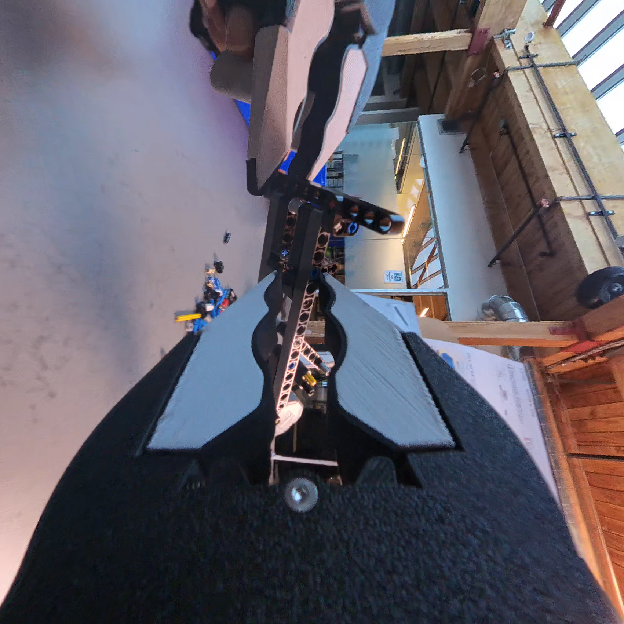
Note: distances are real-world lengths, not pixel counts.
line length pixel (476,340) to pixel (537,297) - 2.06 m
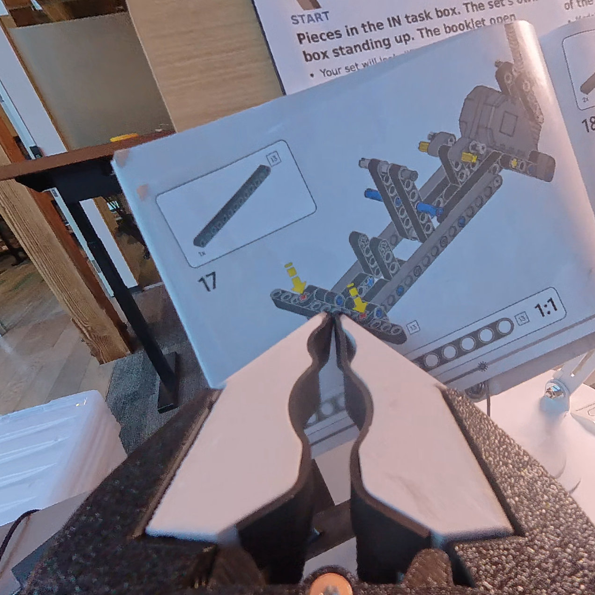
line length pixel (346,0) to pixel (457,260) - 0.11 m
